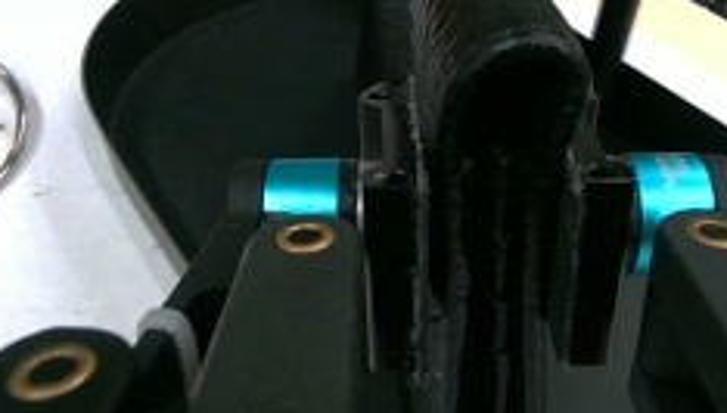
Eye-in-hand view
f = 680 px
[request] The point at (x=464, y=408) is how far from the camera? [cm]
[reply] Roughly 10.8 cm.
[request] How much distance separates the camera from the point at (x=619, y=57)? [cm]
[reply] Roughly 20.7 cm.
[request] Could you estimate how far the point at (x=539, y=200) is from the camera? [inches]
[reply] Roughly 3.6 in.
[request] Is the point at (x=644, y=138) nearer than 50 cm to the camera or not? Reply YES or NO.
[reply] YES.
